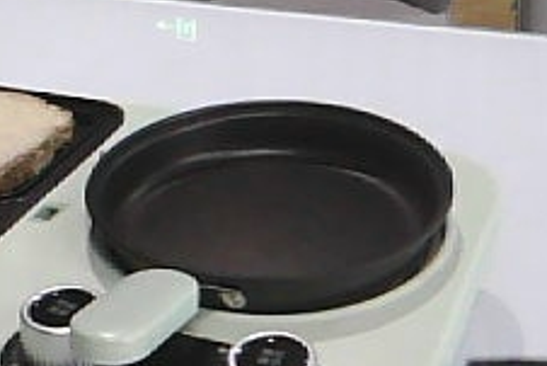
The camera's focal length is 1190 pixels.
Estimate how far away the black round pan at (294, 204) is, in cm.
51.9
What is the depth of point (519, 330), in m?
0.56
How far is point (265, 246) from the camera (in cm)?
52.7
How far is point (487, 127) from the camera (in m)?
0.75
